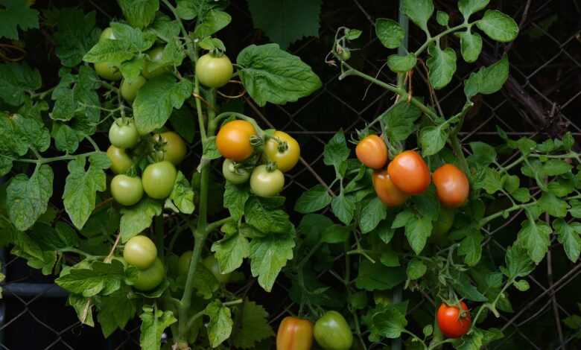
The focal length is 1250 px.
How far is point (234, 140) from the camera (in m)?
1.531
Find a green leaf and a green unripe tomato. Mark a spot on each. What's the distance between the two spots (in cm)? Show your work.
Green leaf: pixel (275, 75), depth ~ 160.3 cm
Green unripe tomato: pixel (159, 179), depth ~ 161.3 cm
Difference across the image ~ 20.0 cm
Depth difference = 161.3 - 160.3 = 1.0 cm
Total distance = sqrt(difference across the image**2 + depth difference**2) = sqrt(20.0**2 + 1.0**2) = 20.0 cm
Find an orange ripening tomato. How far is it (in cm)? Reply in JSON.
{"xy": [410, 172], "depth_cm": 156.4}
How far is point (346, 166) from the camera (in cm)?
170.0
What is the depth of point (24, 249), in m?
1.656
